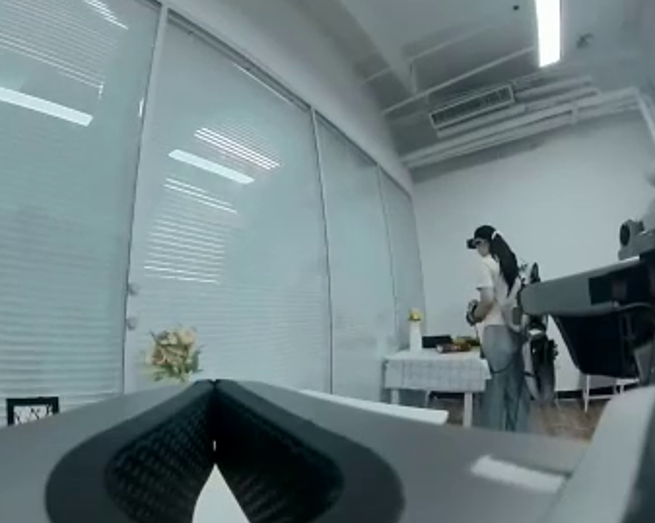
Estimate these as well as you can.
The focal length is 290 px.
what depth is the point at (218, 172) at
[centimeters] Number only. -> 104.4
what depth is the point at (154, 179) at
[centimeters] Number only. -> 78.5
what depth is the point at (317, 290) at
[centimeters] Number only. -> 154.1
